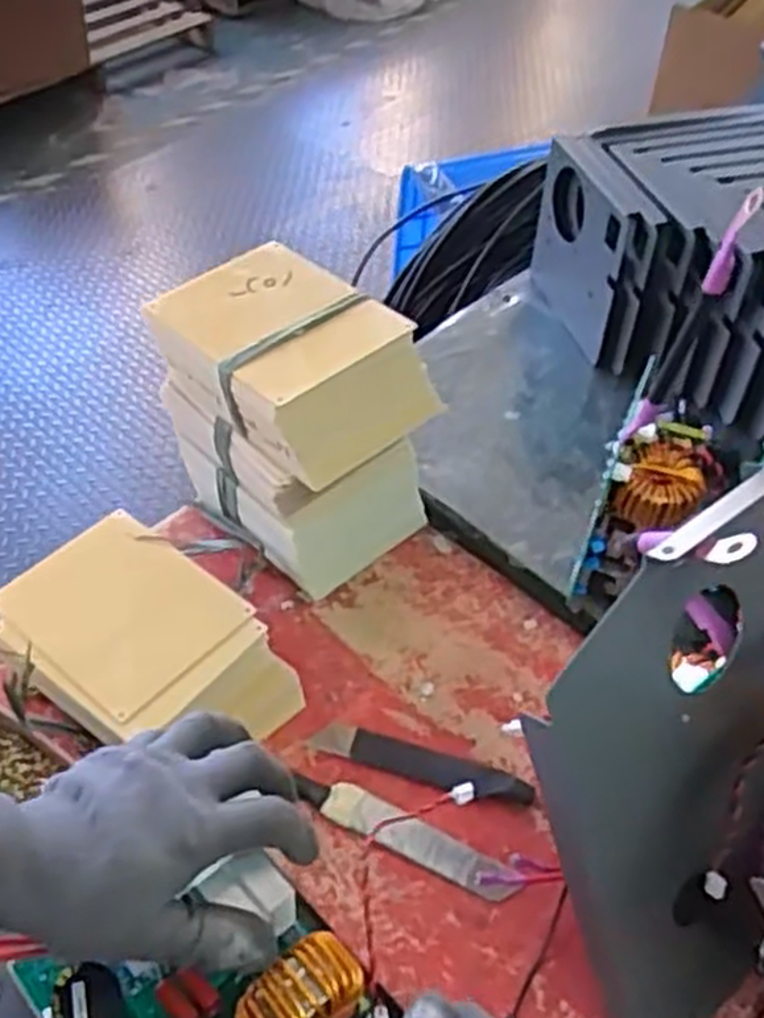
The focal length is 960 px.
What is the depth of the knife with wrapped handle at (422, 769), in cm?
63.4
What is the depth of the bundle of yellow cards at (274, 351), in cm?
68.0
